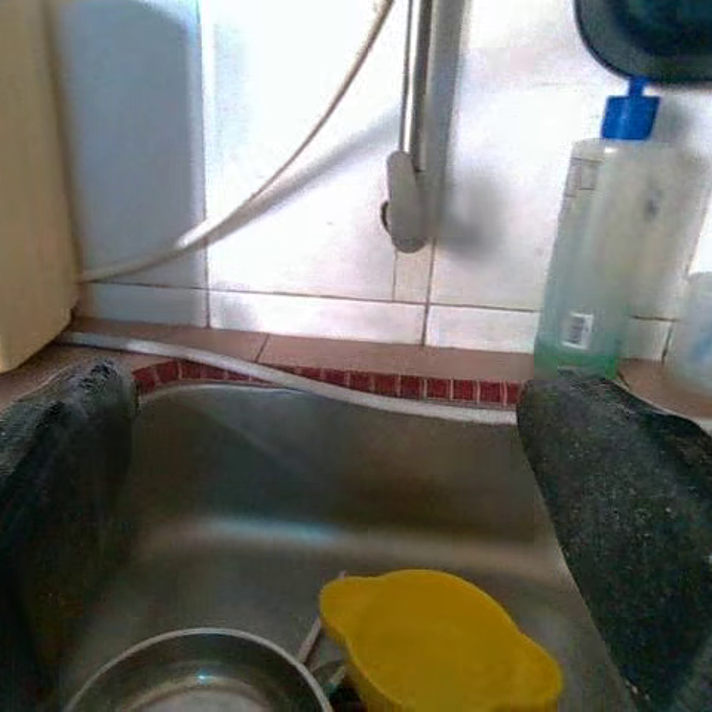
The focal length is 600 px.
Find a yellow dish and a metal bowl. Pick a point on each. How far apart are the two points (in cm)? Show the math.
Yellow dish: pixel (436, 647), depth ≈ 35.0 cm
Metal bowl: pixel (190, 686), depth ≈ 36.0 cm
Offset in the image plane ≈ 14.9 cm
Depth offset = 36.0 - 35.0 = 1.0 cm
Straight-line distance = √(offset in the image plane² + depth offset²) = √(14.9² + 1.0²) = 14.9 cm
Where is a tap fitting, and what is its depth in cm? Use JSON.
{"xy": [405, 186], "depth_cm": 39.0}
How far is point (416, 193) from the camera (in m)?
0.393
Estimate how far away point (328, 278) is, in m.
0.496
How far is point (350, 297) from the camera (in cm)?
49.9
